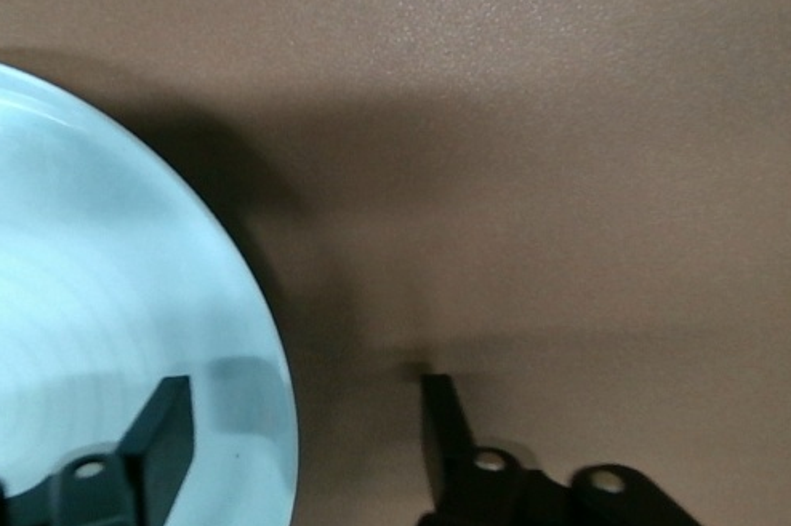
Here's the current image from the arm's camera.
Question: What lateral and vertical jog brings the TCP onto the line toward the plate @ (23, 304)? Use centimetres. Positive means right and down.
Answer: (-7.3, -2.7)

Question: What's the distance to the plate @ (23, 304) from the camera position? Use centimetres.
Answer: 16.0

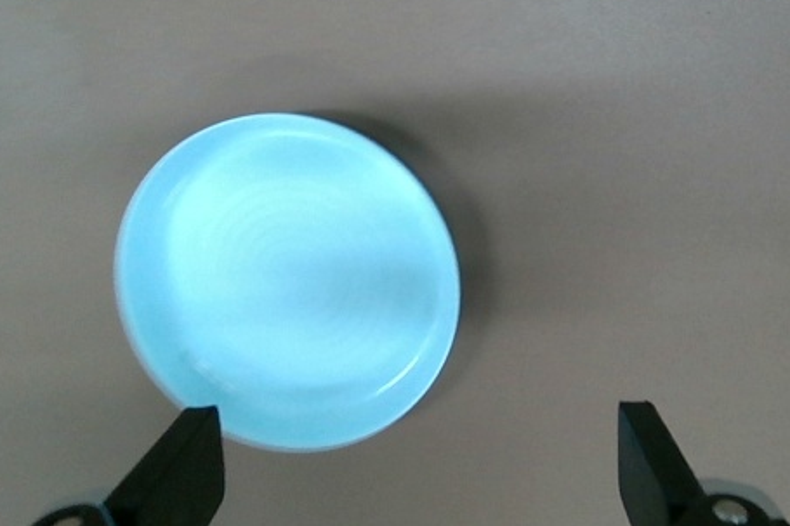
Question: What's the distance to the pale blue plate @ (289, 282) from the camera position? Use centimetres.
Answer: 37.3

